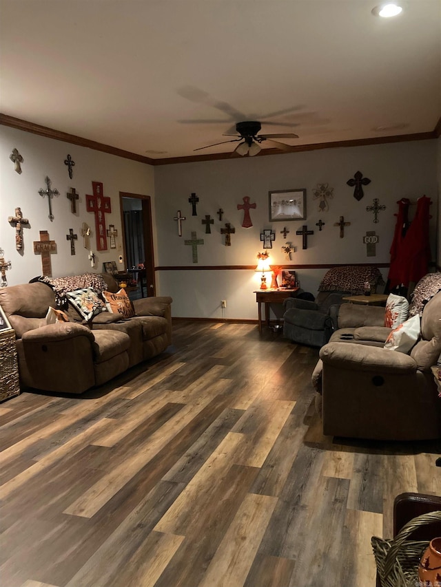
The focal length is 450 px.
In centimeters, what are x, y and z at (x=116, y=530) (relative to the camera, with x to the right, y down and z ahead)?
(-49, 112, 213)

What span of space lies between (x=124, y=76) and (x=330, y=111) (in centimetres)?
219

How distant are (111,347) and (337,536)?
2716 mm

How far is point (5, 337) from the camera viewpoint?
3932mm

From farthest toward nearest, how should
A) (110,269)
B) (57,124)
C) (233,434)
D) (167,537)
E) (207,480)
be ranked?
1. (110,269)
2. (57,124)
3. (233,434)
4. (207,480)
5. (167,537)

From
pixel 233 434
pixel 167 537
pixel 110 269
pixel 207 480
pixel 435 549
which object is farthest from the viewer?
pixel 110 269

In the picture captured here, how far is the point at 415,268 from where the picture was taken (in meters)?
5.68

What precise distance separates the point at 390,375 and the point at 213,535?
1432 mm

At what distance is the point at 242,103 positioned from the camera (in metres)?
4.14

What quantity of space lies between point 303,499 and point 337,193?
4.84 meters

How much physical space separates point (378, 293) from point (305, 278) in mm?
1038

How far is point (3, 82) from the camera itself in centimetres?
341

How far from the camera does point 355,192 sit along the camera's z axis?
6203 mm

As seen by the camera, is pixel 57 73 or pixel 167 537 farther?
pixel 57 73

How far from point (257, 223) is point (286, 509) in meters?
4.97

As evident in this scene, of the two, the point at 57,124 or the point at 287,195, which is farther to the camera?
the point at 287,195

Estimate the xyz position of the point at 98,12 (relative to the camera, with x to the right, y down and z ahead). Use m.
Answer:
(-0.65, -1.50, 2.40)

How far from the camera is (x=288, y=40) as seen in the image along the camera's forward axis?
282 centimetres

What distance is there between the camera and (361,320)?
438 centimetres

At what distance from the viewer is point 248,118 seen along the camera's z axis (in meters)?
4.67

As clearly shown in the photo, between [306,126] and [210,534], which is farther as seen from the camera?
[306,126]

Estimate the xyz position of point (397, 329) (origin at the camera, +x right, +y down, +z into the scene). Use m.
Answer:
(1.23, 0.25, 3.14)

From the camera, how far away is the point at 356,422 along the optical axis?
9.48 feet
